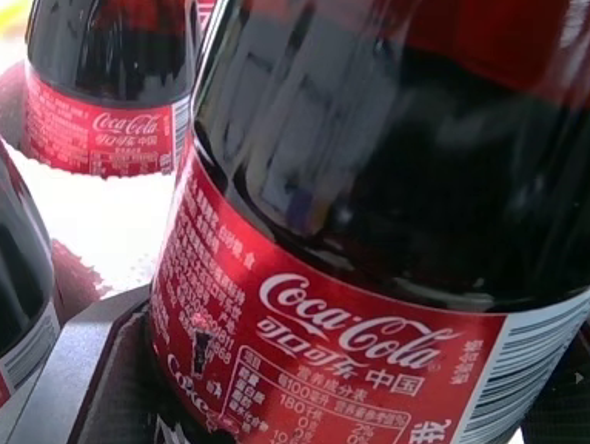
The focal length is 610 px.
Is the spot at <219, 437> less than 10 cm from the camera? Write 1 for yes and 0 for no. 1
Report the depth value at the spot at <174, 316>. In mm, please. It's about 70 mm away.
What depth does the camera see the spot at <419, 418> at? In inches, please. It's roughly 2.5 in from the lens.
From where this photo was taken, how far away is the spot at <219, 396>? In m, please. Somewhere near 0.066 m.
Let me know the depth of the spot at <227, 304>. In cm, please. Looks like 6.2 cm.
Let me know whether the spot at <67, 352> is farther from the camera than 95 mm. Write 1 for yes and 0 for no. 0
